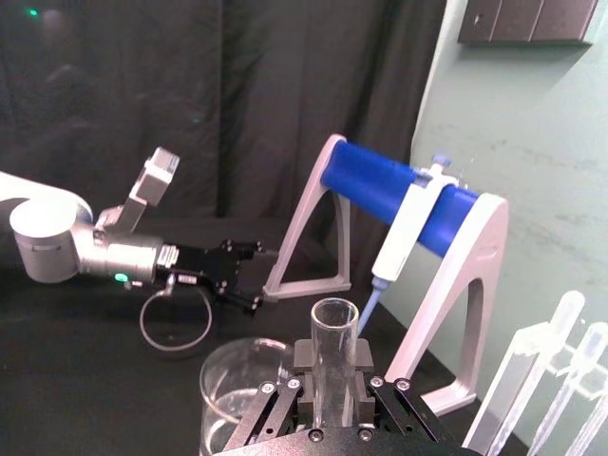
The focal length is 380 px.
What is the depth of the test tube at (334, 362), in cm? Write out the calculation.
Physical span ≈ 1.5 cm
Endpoints: (313, 362), (354, 362)
Apparent span = 354 - 313 = 41 px
Distance = focal length * physical span / apparent span = 380 * 1.5 / 41 = 13.9 cm
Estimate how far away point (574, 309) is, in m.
0.28
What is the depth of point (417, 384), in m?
0.51
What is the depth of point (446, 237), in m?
0.38
